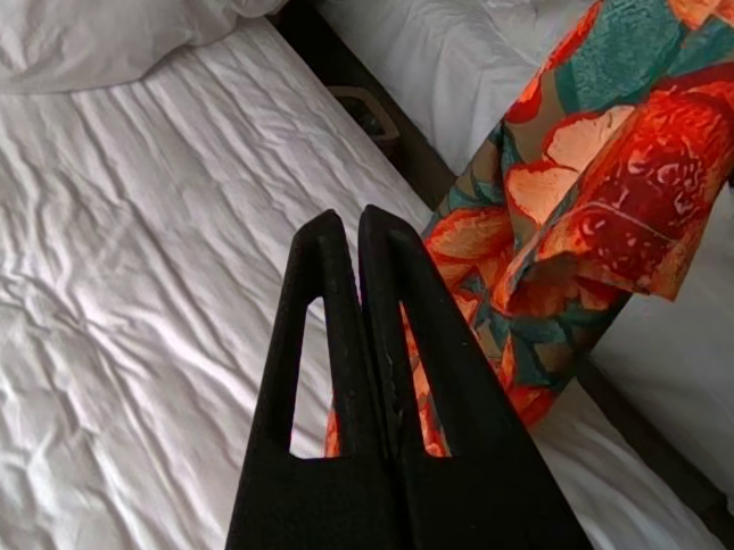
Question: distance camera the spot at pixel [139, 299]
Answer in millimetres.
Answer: 815 millimetres

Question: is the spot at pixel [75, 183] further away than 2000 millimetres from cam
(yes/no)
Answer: no

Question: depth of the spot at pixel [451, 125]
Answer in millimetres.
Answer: 1741 millimetres

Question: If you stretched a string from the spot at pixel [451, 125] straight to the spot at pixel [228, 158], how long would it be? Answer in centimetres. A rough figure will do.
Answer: 82 centimetres

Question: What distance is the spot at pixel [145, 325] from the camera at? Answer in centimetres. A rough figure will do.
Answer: 79 centimetres

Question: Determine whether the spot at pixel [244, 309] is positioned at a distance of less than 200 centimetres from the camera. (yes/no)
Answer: yes

